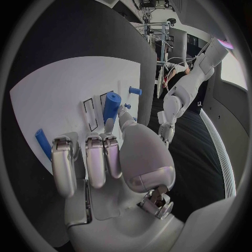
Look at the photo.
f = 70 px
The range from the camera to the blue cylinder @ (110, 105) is one hundred thirty-eight millimetres.
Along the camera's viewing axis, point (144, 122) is five hundred ninety-nine millimetres out.
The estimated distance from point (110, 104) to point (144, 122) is five hundred five millimetres.
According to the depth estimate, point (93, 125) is one hundred fifty-six millimetres from the camera.
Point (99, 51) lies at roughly one hundred sixteen millimetres from the camera.
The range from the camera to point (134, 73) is two hundred fifty-one millimetres.
